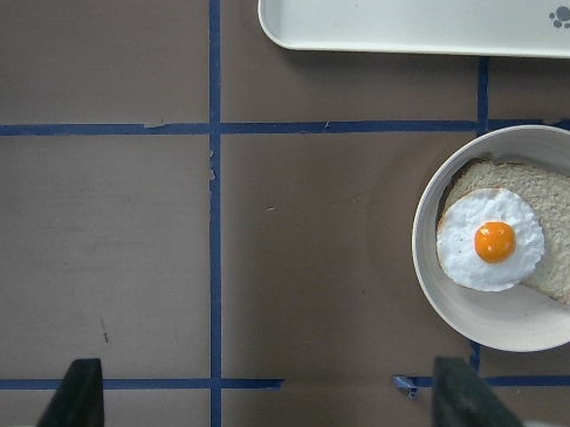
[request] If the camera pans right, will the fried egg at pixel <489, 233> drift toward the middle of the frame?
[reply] Yes
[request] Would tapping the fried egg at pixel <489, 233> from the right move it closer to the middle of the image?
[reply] Yes
